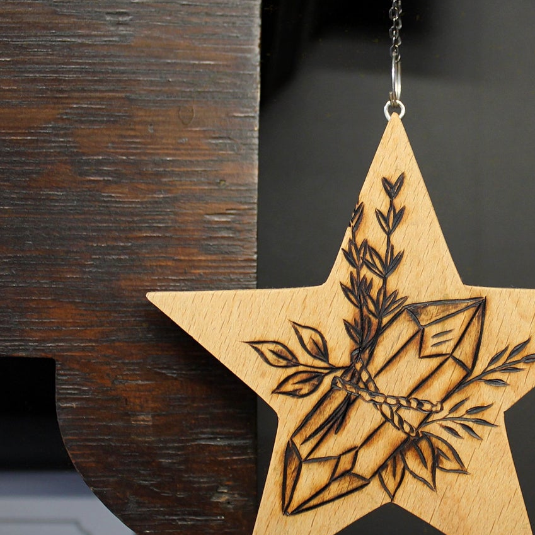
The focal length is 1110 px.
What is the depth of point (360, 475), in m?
0.218
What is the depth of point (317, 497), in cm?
21.8
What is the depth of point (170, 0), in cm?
20.9
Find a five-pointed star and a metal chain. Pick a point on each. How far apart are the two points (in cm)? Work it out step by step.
Five-pointed star: pixel (392, 380), depth: about 21.7 cm
Metal chain: pixel (396, 0), depth: about 23.6 cm
Offset across the image: about 8.0 cm
Depth offset = 23.6 - 21.7 = 1.9 cm
Total distance = sqrt(offset across the image^2 + depth offset^2) = sqrt(8.0^2 + 1.9^2) = 8.2 cm
